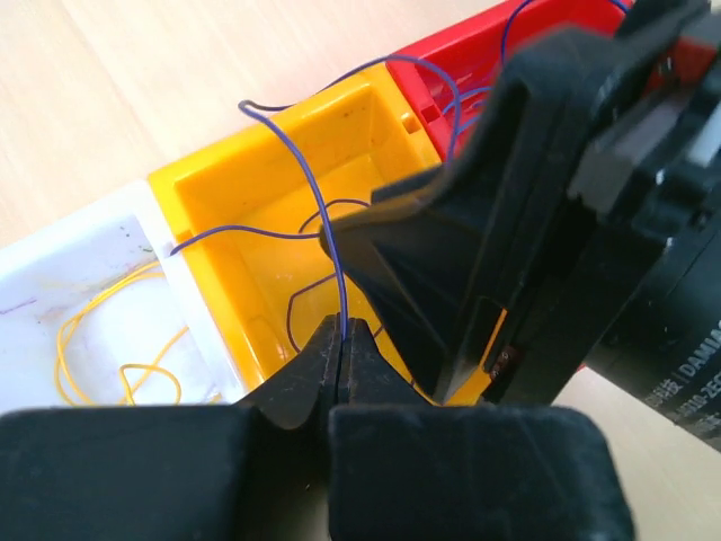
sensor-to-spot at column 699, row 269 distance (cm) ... 8.2
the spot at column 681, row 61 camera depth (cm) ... 7.1
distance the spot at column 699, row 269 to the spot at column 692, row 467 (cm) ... 25.1
